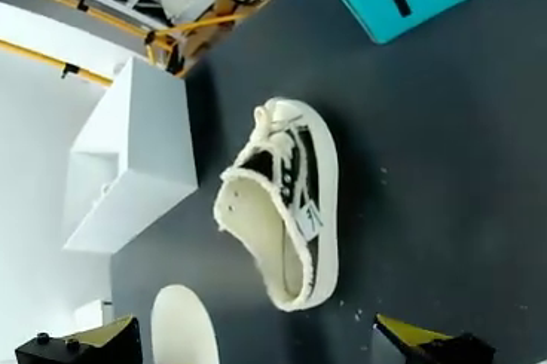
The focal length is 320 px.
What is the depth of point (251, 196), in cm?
34.5
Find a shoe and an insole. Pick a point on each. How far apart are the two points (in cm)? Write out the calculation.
Shoe: pixel (286, 202), depth ~ 29.8 cm
Insole: pixel (185, 333), depth ~ 31.5 cm
Difference in the image plane ~ 17.5 cm
Depth difference = 31.5 - 29.8 = 1.7 cm
Straight-line distance = sqrt(difference in the image plane**2 + depth difference**2) = sqrt(17.5**2 + 1.7**2) = 17.6 cm
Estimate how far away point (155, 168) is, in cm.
48.8
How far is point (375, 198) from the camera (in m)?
0.331
